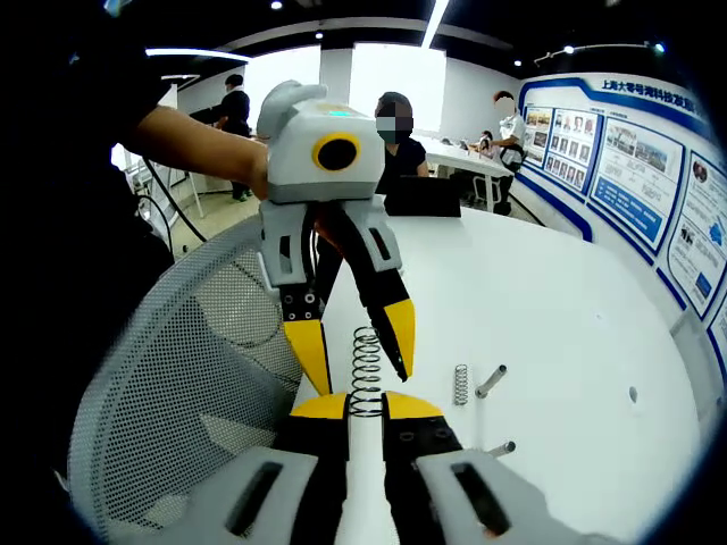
Q: In this image, which is closer: the spot at pixel x=191, y=425 or the spot at pixel x=426, y=366?
A: spot at pixel x=191, y=425
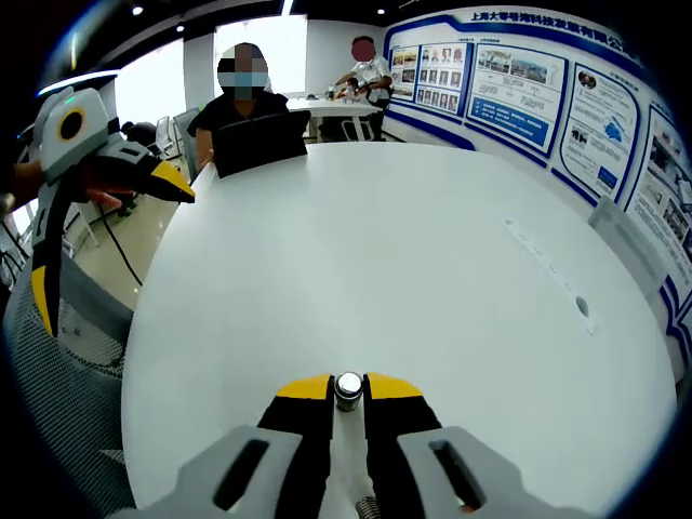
Q: In this image, which is closer: the spot at pixel x=247, y=337 or the spot at pixel x=310, y=162?
A: spot at pixel x=247, y=337
